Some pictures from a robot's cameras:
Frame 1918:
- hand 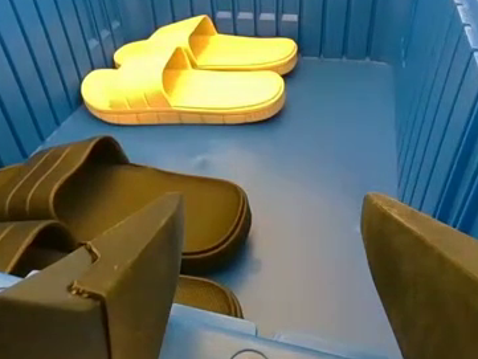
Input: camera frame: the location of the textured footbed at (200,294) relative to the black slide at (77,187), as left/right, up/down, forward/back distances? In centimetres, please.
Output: Right: 10.9 cm, down: 6.5 cm and back: 7.0 cm.
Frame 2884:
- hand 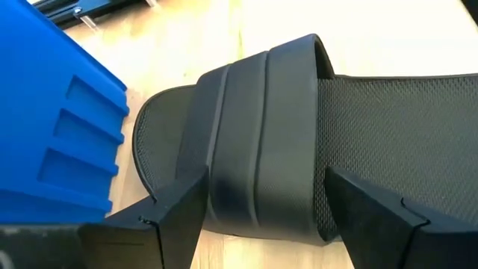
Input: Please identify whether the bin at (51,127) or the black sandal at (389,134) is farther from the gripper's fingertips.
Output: The bin.
